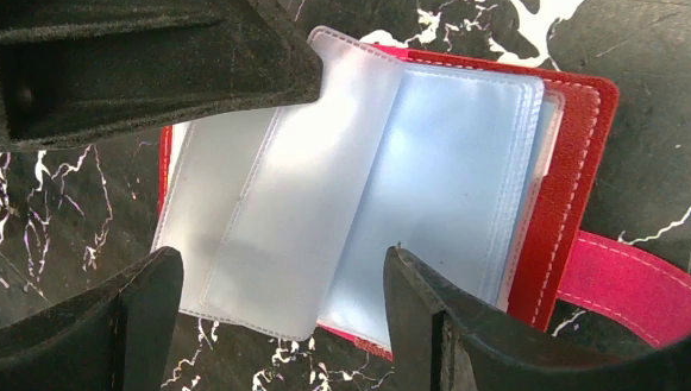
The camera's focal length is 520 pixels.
### Pixel 303,208 farther than pixel 263,69 by, in metres?
by 0.027 m

### Which is the closer of the two, pixel 33,352 or pixel 422,288?
Pixel 33,352 is nearer.

### For this image, is the camera closer to pixel 221,37 or not, when compared with pixel 250,133?
Yes.

